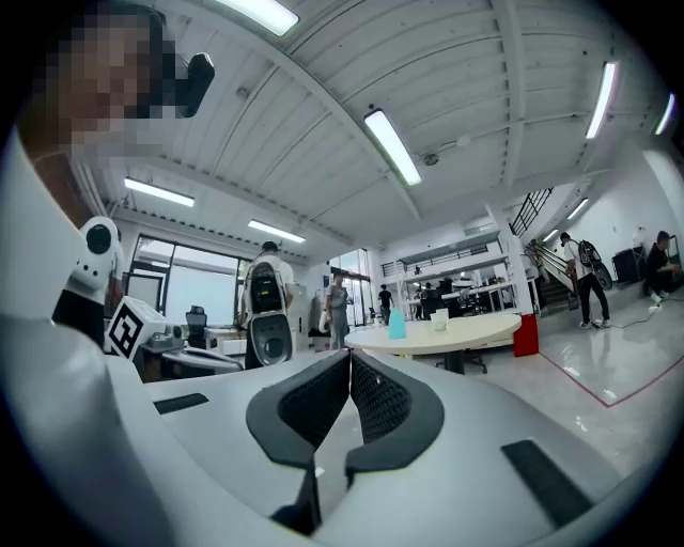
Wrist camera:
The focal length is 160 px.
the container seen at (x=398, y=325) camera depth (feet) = 2.3
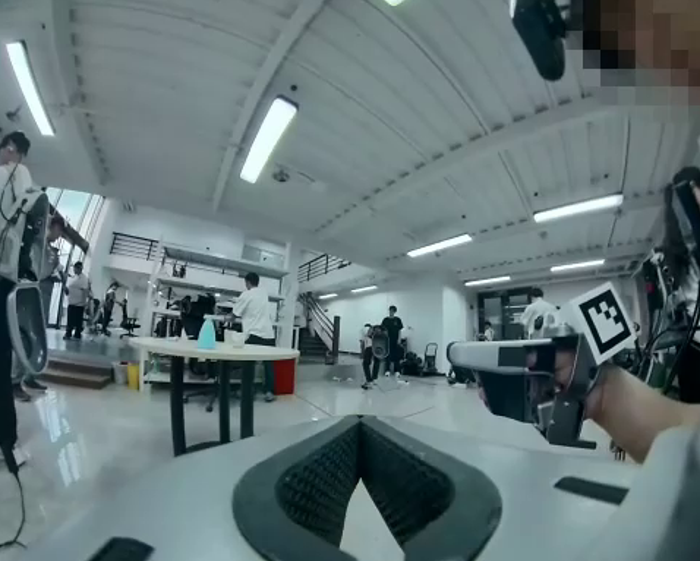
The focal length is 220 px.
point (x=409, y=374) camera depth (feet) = 16.8
